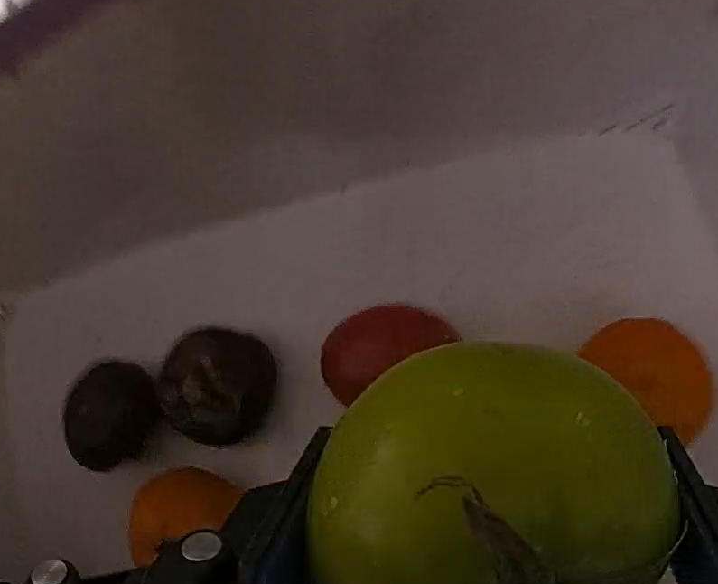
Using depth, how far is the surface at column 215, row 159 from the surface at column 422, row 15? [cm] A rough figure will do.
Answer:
8
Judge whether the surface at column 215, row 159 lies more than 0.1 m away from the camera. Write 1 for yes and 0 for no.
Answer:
1
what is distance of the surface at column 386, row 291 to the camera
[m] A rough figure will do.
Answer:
0.18
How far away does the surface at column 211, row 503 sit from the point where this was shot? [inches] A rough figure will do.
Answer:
6
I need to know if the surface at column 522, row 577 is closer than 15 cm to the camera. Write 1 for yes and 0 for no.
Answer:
1
